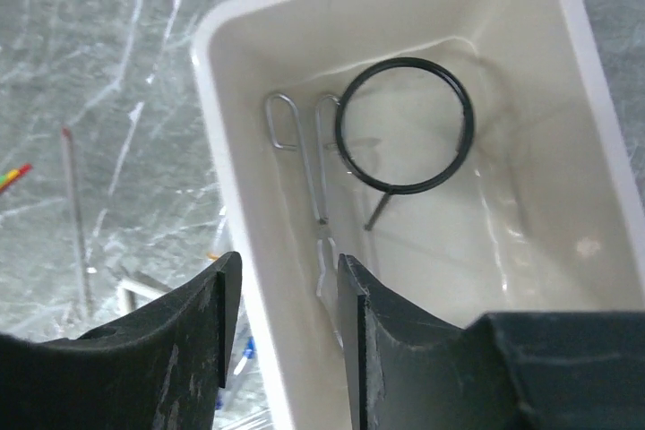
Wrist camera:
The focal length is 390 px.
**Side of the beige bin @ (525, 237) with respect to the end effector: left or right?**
right

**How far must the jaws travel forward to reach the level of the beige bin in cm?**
10.4

